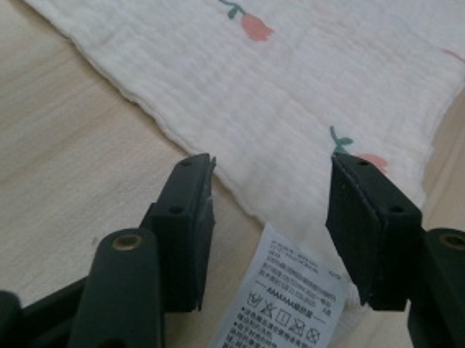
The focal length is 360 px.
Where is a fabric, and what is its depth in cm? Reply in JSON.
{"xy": [287, 64], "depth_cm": 16.2}
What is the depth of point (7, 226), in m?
0.10
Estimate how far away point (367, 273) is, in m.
0.07
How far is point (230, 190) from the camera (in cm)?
12.5
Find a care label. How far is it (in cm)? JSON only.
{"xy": [282, 317], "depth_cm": 10.9}
